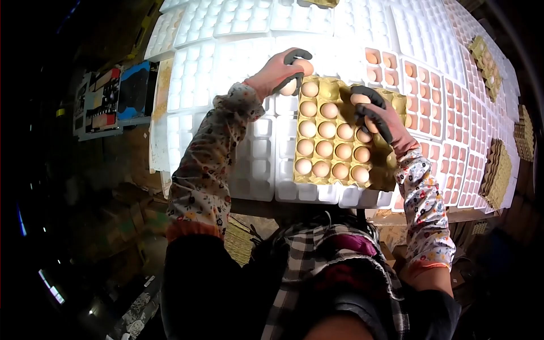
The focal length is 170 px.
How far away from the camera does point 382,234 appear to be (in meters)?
1.43

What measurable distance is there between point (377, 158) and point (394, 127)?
14.9 centimetres

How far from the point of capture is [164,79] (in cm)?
49.7

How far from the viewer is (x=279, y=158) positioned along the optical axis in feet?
1.55

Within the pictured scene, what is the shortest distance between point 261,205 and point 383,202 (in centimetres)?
45.7

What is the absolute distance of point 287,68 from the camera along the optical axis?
0.870ft

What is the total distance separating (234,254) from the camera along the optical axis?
3.537 feet

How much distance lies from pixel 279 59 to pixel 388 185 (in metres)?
0.42

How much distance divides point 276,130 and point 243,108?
19.9 cm

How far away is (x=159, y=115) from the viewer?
0.53 meters

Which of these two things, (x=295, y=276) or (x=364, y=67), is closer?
(x=295, y=276)

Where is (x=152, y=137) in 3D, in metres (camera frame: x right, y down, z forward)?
(-0.548, -0.145, 0.559)

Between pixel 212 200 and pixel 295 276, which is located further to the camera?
pixel 212 200

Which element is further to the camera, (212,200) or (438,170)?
(438,170)

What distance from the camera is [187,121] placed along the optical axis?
0.47 meters

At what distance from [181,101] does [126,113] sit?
21.33 inches

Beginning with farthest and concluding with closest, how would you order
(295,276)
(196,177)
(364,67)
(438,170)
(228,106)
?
(438,170), (364,67), (228,106), (196,177), (295,276)

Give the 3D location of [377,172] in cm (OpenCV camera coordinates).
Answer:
(24.3, 0.0, 41.0)

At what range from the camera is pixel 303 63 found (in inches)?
12.04

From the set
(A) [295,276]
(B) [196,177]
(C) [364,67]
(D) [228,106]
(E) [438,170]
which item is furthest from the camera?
(E) [438,170]

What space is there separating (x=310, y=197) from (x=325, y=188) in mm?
74

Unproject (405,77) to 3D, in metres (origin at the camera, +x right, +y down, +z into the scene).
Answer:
(0.366, -0.289, 0.372)

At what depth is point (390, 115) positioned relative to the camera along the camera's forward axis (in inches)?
10.23
